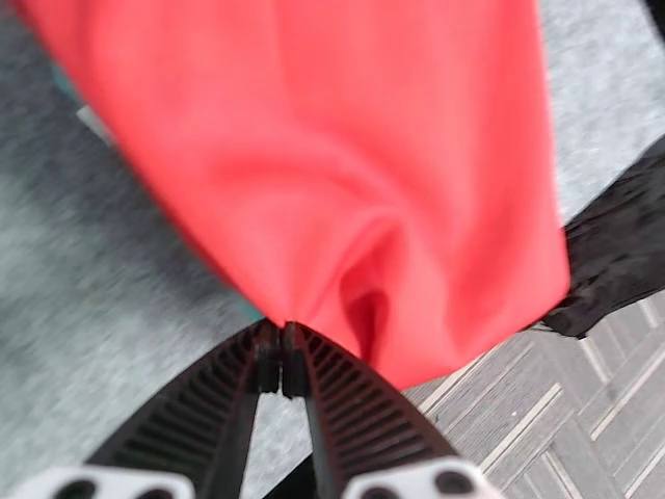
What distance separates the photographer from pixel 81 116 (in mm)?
188

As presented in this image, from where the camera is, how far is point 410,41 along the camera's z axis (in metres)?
0.201

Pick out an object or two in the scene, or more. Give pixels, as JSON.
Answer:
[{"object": "red shirt", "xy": [343, 156]}]

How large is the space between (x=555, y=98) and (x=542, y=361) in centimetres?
104.6

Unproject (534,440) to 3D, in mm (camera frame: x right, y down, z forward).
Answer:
(483, 473, 1169)

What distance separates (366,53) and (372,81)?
0.038ft

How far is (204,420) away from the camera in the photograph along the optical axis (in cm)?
9.0

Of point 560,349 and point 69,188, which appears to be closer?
point 69,188

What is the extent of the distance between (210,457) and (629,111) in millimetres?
321

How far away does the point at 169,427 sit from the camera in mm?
87

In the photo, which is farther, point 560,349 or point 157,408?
point 560,349

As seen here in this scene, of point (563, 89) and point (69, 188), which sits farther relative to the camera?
point (563, 89)

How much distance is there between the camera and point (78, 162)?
187 millimetres

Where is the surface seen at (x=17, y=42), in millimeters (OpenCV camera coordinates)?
(-124, -79, 178)

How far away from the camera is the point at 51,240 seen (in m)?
0.185

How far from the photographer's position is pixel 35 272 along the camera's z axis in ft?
0.602

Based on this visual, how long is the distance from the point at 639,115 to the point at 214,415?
1.056 feet

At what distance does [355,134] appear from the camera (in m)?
0.189
